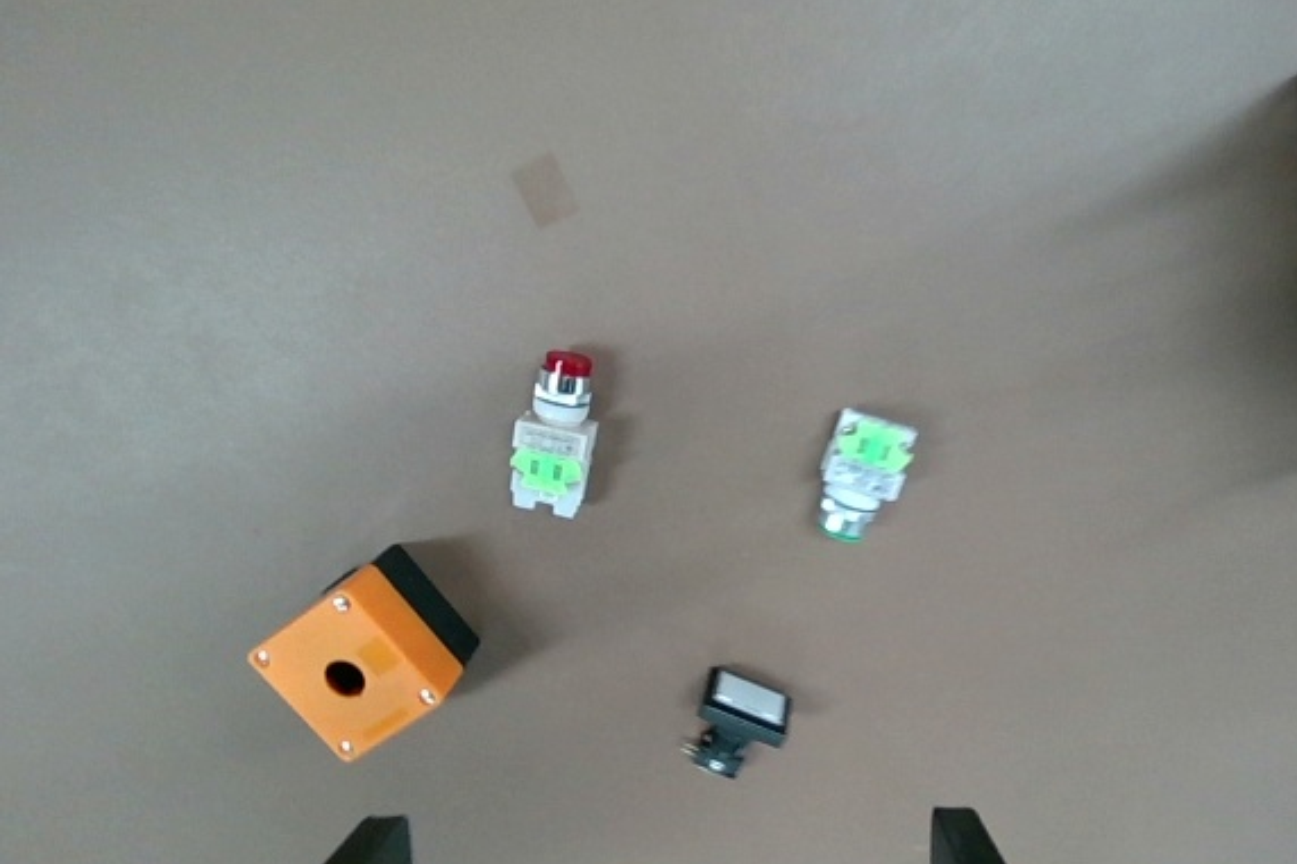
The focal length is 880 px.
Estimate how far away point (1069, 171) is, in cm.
41.4
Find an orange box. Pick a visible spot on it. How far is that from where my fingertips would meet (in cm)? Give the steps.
Where the fingertips would meet: at (677, 831), depth ≈ 16.4 cm
Orange box: at (363, 651), depth ≈ 44.0 cm
Ahead = object depth - fingertip depth = 44.0 - 16.4 = 27.6 cm
Right of the fingertips ≈ -17.5 cm
Down from the fingertips ≈ 1.4 cm
Distance = √(ahead² + right² + down²) = √(27.6² + (-17.5)² + 1.4²) = 32.7 cm
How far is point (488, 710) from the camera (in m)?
0.53
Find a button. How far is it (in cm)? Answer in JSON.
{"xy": [554, 436], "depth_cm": 43.9}
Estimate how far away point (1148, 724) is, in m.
0.51
